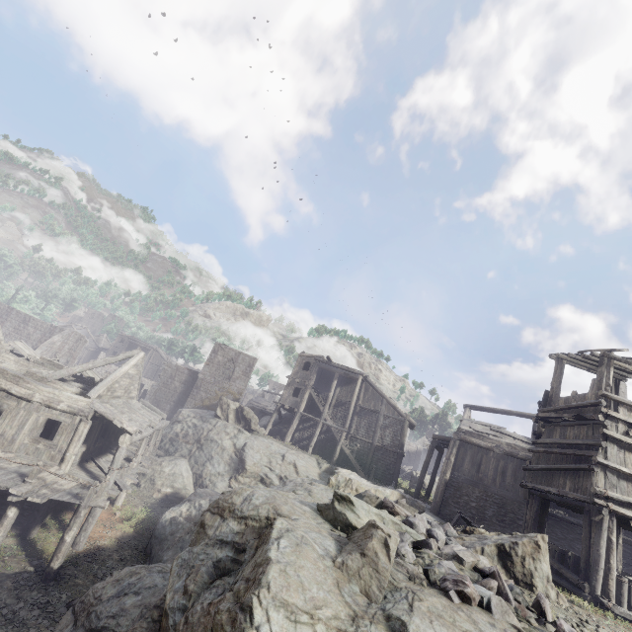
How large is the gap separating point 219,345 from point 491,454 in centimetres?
3320

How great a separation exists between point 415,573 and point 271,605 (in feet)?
9.81

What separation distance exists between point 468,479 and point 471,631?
1819cm

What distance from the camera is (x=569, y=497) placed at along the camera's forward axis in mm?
11180

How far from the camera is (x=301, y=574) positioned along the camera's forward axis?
186 inches

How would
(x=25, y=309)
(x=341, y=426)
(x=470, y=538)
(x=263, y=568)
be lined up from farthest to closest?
(x=25, y=309) > (x=341, y=426) > (x=470, y=538) > (x=263, y=568)

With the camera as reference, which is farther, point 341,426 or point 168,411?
point 168,411

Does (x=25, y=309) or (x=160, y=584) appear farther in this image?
(x=25, y=309)

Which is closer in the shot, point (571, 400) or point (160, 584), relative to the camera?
point (160, 584)

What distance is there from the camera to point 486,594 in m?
5.50

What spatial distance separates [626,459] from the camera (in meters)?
10.9

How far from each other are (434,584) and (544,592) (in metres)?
5.15

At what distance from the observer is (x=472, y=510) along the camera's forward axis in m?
19.4

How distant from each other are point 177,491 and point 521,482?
20.5 metres

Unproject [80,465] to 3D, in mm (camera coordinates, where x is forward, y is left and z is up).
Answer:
(15695, 11698, -7431)

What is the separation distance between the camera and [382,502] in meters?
9.29

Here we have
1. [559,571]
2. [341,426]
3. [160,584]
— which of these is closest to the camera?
[160,584]

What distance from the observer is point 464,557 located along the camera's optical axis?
6781 mm

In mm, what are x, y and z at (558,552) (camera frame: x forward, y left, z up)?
(10852, -8325, -8122)

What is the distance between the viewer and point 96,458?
16.9m

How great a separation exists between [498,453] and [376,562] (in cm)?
1906

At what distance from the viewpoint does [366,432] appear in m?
30.2

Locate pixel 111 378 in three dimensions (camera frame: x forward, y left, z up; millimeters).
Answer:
(16781, 10882, -3330)
